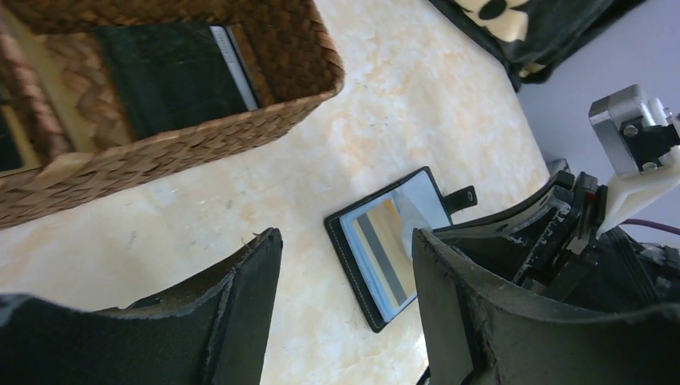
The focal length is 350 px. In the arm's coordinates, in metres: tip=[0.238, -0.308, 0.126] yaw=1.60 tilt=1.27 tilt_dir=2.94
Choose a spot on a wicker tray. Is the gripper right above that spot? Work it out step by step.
Wicker tray: pixel (78, 176)
Where the gripper would land: (248, 263)
Gap right in the picture ≈ -0.097 m
Gap up in the picture ≈ 0.019 m
Picture right, in the arm's axes = (cos(yaw), sin(yaw)) = (cos(1.60), sin(1.60)) = (-0.029, 1.000)
Picture up, in the arm's axes = (-sin(yaw), cos(yaw)) = (-1.000, -0.029)
Move = gap right × picture right + gap up × picture up = -0.097 × (-0.029, 1.000) + 0.019 × (-1.000, -0.029) = (-0.016, -0.098) m
New position = tip + move = (0.238, -0.308) + (-0.016, -0.098) = (0.222, -0.406) m
Length of the move = √((-0.016)² + (-0.098)²) = 0.099 m
Lined up (within 0.02 m)? 0.099 ≥ 0.02, so no
